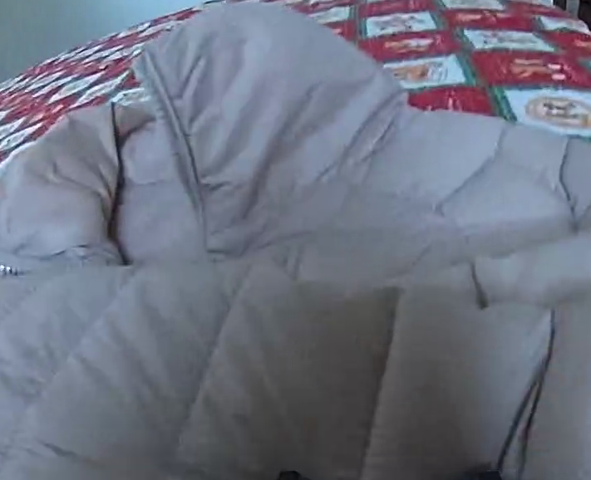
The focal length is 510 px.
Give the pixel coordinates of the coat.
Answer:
(365, 258)

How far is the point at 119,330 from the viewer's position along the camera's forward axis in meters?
0.150

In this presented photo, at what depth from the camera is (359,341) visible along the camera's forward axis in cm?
12.9

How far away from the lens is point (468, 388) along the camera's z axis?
11.0 cm

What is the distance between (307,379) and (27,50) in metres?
2.459

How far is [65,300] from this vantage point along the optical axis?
0.562 feet

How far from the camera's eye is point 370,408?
11.6 cm

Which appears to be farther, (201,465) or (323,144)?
(323,144)

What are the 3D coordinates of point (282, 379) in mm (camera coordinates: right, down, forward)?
(-4, 35, 125)

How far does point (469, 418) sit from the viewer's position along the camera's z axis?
0.106 meters

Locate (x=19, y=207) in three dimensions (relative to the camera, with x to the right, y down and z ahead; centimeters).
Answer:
(-13.1, -2.2, 21.9)

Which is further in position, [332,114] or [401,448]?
[332,114]

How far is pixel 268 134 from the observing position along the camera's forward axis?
0.222 metres

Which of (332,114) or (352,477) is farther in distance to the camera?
(332,114)

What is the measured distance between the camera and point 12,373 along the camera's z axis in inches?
5.81

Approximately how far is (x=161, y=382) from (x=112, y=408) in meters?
0.016

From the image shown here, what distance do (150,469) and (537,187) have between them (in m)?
0.170

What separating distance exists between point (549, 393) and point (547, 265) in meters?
0.056
